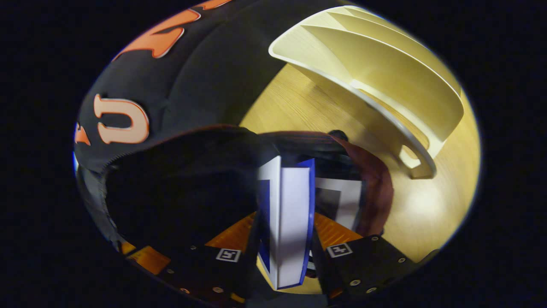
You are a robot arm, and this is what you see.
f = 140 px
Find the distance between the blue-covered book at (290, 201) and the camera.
Roughly 0.101 m.
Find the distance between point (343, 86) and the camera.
Roughly 0.087 m.
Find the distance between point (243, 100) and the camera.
Roughly 0.465 m.
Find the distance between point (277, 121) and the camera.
Roughly 0.376 m.
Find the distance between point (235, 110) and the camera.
Roughly 0.485 m.
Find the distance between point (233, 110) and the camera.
Roughly 0.482 m.
